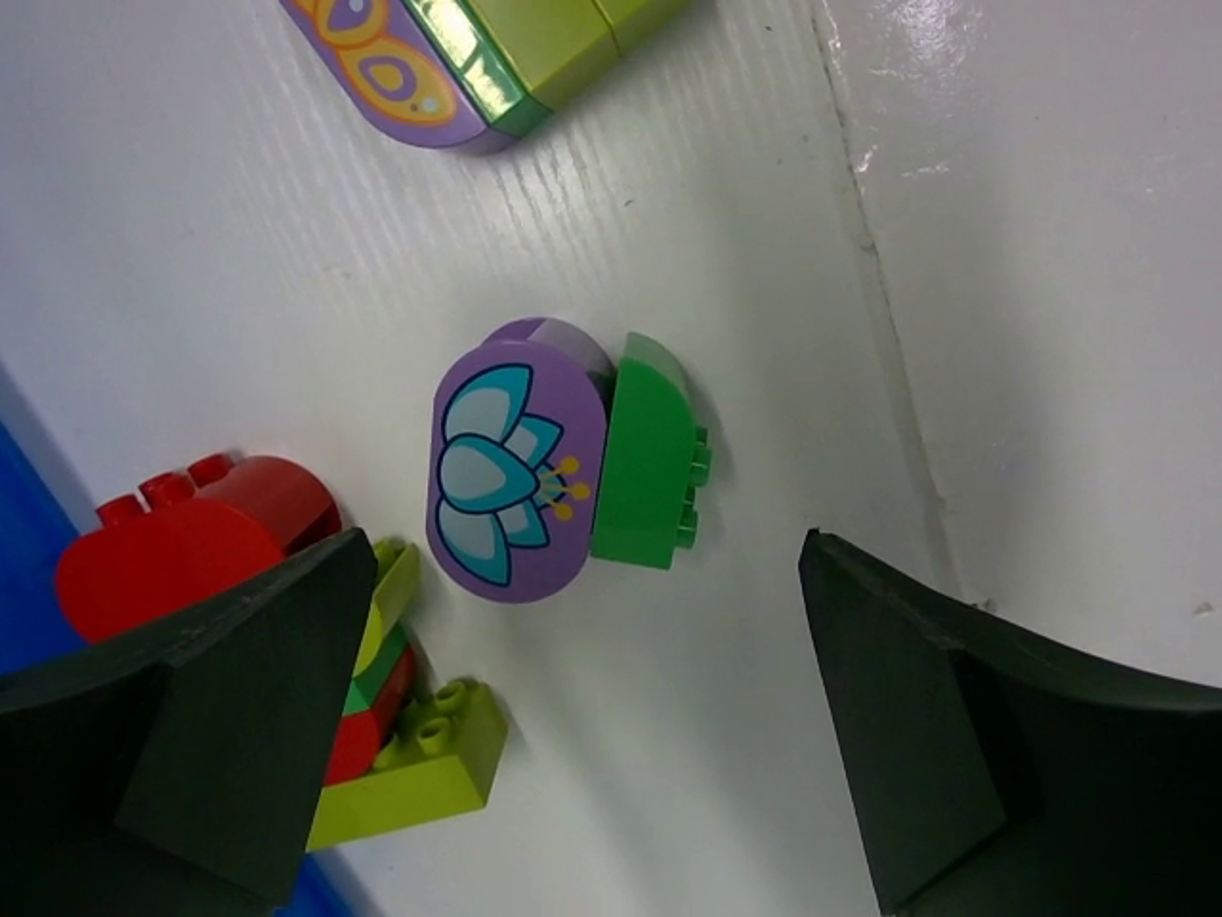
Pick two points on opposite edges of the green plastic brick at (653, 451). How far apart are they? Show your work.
True size ≈ 2.4 cm
Opposite edges: (608, 444), (709, 461)
Size in pixels = √((709 − 608)² + (461 − 444)²) = 102 px
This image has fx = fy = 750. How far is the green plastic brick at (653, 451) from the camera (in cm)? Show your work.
Depth = focal length × true size ÷ size in pixels = 750 × 2.4 ÷ 102 = 17.6 cm
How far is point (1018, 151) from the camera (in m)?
0.161
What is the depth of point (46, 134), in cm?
17.9
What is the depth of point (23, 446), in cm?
20.7
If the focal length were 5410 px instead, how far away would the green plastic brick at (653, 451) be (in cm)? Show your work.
Depth = focal length × true size ÷ size in pixels = 5410 × 2.4 ÷ 102 = 127.3 cm
